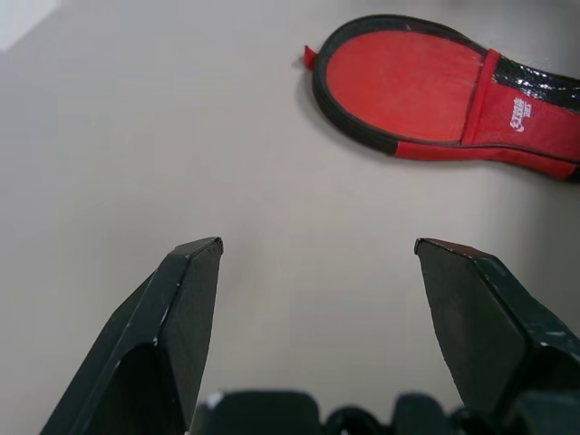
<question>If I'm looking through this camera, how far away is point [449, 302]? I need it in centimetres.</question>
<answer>8.3 cm</answer>
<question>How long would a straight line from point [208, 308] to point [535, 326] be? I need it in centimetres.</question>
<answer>6.7 cm</answer>
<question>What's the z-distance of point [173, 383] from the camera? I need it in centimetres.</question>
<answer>6.3 cm</answer>
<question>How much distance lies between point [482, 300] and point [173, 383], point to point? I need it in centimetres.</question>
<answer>6.0 cm</answer>
